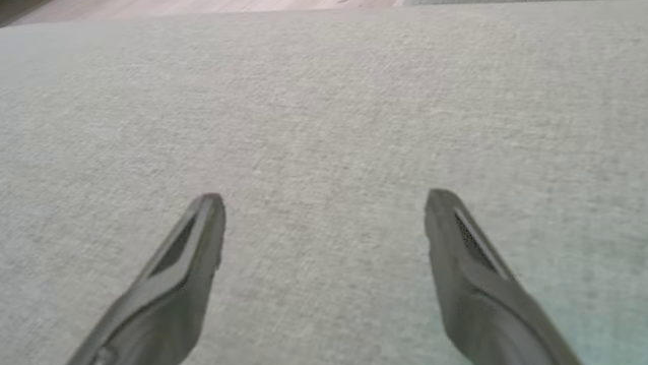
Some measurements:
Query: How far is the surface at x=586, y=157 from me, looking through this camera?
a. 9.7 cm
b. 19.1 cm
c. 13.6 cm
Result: c
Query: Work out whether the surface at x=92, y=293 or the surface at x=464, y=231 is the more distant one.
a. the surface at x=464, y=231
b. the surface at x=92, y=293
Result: b
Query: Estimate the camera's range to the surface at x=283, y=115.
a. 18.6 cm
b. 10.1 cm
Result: a
